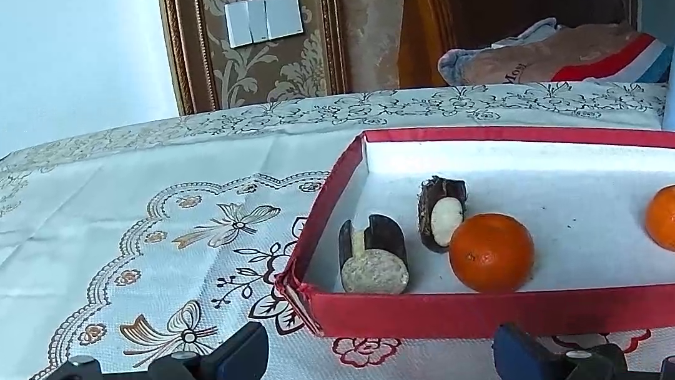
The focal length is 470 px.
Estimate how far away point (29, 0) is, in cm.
57.7
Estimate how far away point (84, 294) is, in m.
0.25
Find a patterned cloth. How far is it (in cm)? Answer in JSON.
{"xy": [131, 245], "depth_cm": 29.8}
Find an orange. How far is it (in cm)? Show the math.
Location: (492, 251)
Edge pixels: (448, 252), (534, 252)
Size in pixels = 534 − 448 = 86 px
Actual size ≈ 4.3 cm
Distance from the camera = focal length × actual size / size in pixels = 470 × 4.3 / 86 = 23.5 cm
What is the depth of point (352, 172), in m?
0.33
